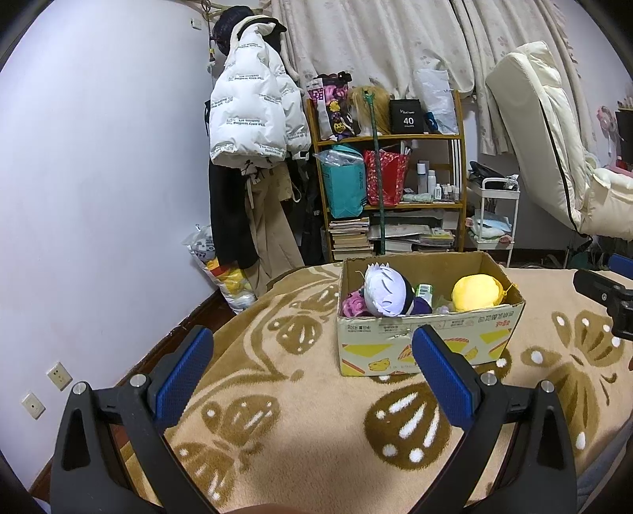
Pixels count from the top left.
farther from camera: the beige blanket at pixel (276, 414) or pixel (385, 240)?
Pixel (385, 240).
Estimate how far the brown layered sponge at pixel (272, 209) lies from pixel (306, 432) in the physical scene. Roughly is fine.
No brown layered sponge visible.
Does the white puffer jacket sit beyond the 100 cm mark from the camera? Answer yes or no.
No.
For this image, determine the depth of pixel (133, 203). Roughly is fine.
About 79 cm.
